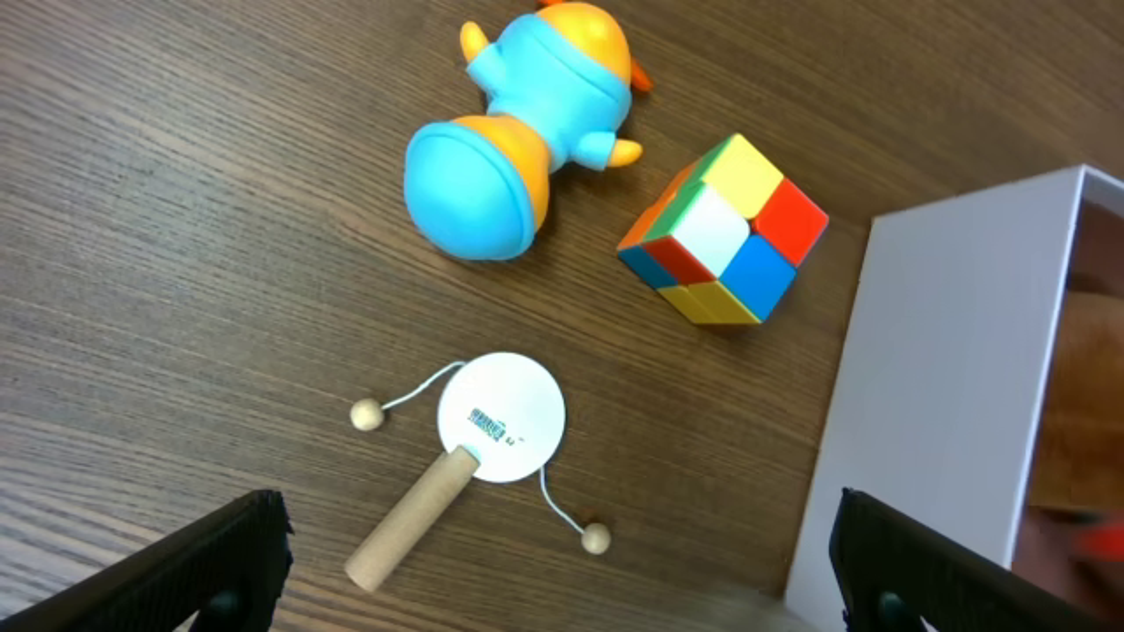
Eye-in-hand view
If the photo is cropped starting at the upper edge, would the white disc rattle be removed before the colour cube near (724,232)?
no

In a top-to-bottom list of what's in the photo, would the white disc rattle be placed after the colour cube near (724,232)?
yes

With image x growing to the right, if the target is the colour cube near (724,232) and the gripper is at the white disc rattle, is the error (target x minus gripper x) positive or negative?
positive

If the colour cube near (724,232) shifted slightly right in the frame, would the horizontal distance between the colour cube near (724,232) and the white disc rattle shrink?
no

